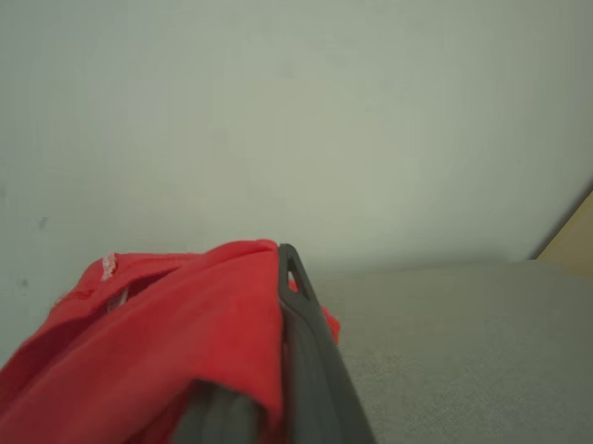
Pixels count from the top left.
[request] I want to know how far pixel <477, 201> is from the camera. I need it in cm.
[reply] 54.4 cm
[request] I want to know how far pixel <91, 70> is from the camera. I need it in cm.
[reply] 26.6 cm
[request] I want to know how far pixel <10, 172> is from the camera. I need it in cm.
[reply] 28.1 cm
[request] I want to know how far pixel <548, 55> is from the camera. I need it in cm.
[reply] 42.6 cm
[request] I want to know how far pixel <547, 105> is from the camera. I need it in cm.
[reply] 48.1 cm
